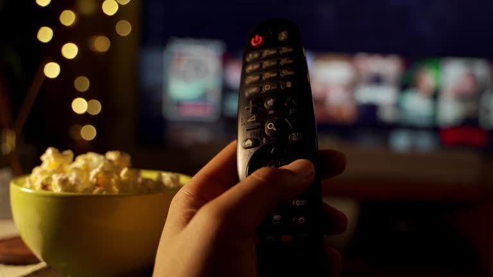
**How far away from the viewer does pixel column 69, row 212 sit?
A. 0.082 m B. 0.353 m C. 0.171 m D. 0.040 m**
B

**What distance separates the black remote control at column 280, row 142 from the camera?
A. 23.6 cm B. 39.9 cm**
B

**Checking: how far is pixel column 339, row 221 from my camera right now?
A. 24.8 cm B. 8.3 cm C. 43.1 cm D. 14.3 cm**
C

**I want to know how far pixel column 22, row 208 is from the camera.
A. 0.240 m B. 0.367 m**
B

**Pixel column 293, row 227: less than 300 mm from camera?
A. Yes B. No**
B

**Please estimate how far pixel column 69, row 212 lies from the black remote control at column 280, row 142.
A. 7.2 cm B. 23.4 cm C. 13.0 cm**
C

